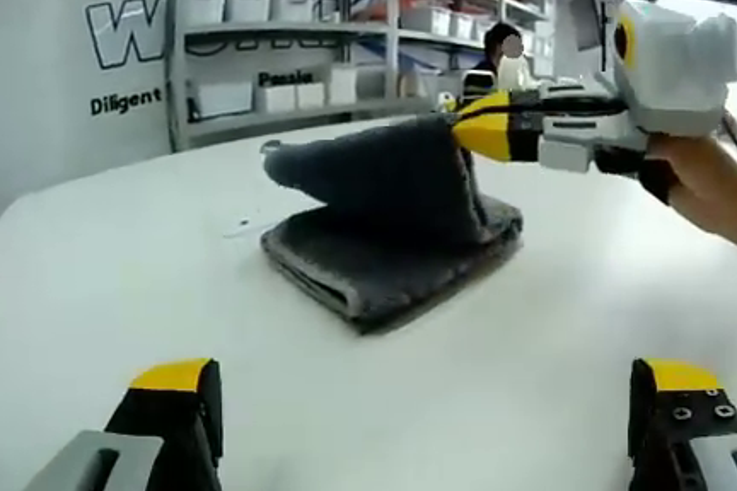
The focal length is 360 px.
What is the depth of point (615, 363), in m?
0.18
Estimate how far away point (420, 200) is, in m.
0.27
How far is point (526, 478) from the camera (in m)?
0.12
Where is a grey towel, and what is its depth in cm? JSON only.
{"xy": [403, 225], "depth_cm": 29.2}
